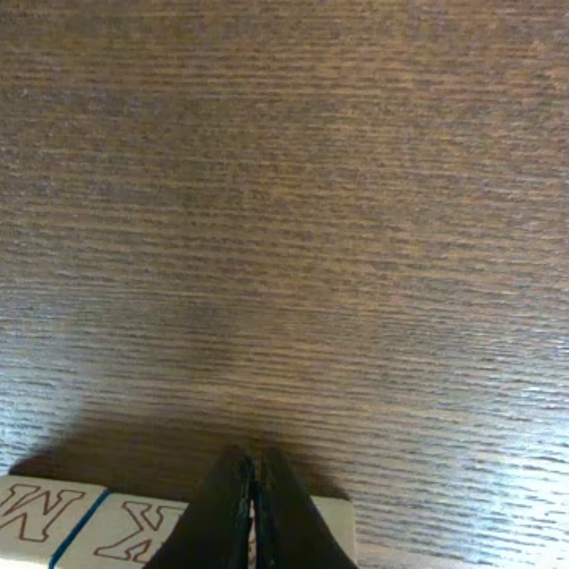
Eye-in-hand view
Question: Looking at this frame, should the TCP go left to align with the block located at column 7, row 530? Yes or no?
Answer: Yes.

